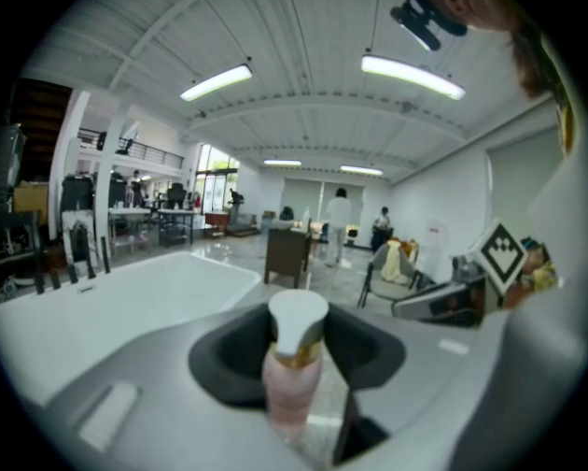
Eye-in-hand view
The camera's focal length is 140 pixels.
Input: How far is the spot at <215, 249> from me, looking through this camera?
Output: Approximately 111.1 inches.
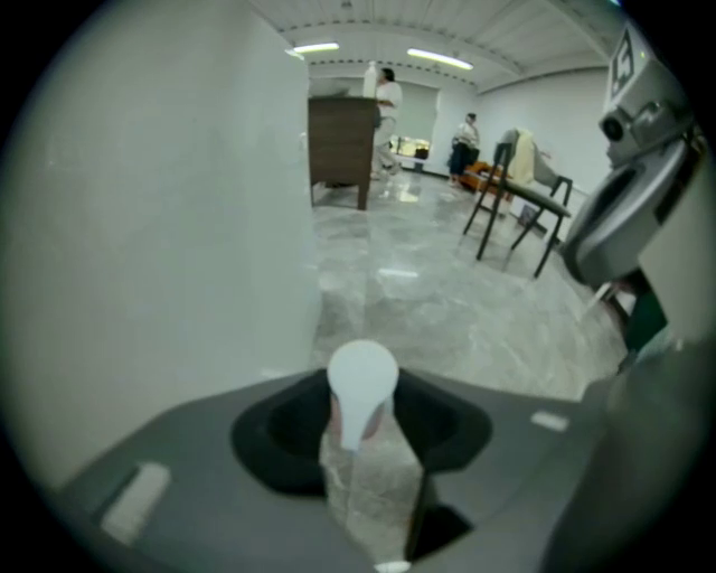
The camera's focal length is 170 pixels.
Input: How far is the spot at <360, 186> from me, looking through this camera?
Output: Approximately 40.4 inches.
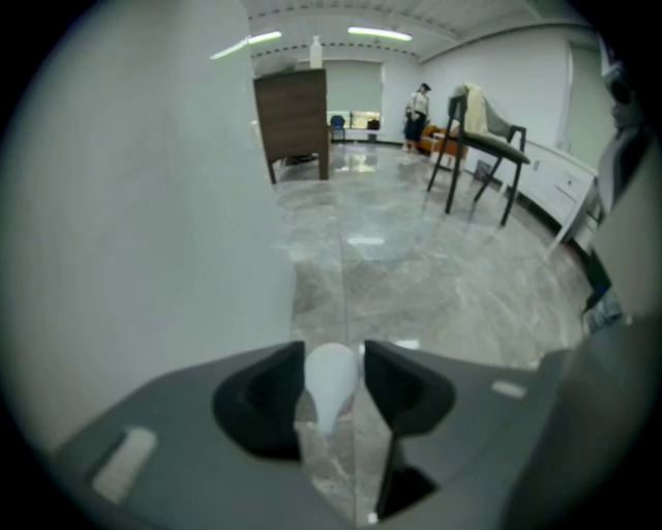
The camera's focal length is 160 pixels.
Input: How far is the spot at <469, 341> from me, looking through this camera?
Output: Approximately 11.0 inches.
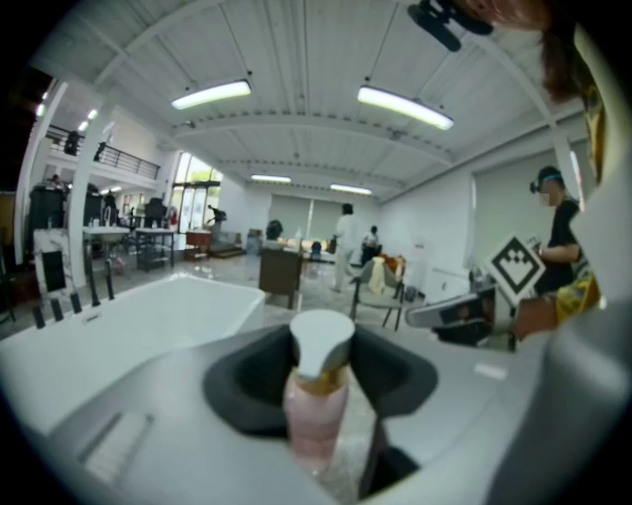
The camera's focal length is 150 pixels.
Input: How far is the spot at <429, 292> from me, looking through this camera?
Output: Approximately 82.4 inches.
